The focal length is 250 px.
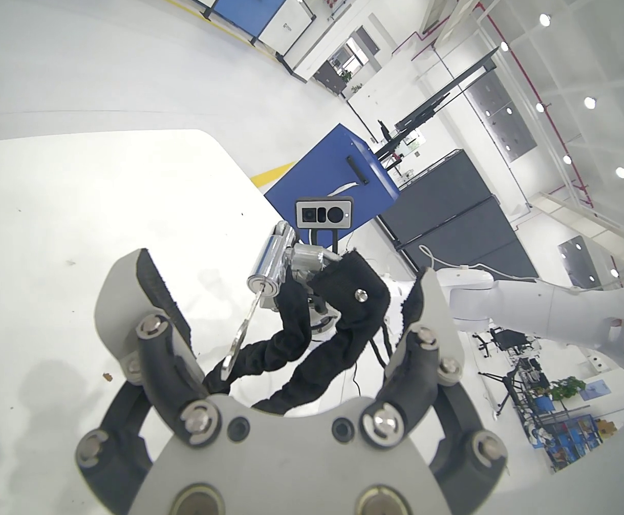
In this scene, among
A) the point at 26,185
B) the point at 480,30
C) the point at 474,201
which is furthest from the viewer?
the point at 480,30

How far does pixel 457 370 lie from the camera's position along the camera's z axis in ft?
0.270

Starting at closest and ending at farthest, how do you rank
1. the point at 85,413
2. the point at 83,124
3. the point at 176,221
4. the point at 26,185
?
the point at 85,413 < the point at 26,185 < the point at 176,221 < the point at 83,124

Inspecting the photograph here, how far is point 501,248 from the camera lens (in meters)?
3.847

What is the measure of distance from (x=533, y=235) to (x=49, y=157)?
277.79 inches

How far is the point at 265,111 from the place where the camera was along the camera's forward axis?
2.931 metres

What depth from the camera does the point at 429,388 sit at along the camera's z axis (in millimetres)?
72

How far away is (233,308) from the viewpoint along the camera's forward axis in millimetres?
397

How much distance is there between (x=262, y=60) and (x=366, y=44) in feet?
8.867

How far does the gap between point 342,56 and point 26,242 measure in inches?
279.00

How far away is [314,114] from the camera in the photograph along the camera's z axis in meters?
4.585

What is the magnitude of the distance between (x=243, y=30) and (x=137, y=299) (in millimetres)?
5309

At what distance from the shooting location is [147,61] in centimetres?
158.6

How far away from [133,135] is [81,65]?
142.9cm

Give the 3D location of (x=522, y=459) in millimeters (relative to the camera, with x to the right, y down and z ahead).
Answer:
(3409, 3251, 3764)

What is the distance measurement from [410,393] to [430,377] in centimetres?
1.1

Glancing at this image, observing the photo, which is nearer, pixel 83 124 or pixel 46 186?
pixel 46 186

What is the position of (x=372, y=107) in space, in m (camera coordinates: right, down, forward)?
(1.418, -3.488, 5.684)

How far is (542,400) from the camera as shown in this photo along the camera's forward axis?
439.5cm

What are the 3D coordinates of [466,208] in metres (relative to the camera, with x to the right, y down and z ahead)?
(2.325, -0.745, 3.791)

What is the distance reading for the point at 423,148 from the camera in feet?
17.265

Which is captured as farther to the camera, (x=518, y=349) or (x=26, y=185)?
(x=518, y=349)

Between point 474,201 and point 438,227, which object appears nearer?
point 474,201
